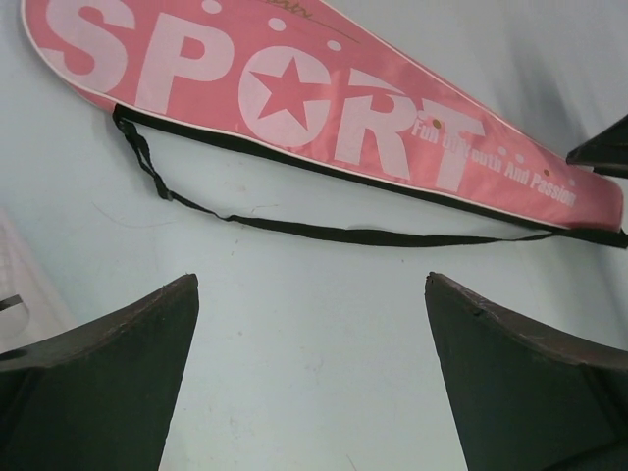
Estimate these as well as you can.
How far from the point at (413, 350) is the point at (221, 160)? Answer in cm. 26.5 cm
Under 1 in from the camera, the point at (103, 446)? no
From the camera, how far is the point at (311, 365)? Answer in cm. 34.5 cm
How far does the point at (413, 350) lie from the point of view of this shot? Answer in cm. 37.6 cm
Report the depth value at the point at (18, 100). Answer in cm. 33.7 cm
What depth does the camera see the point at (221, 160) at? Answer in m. 0.373 m
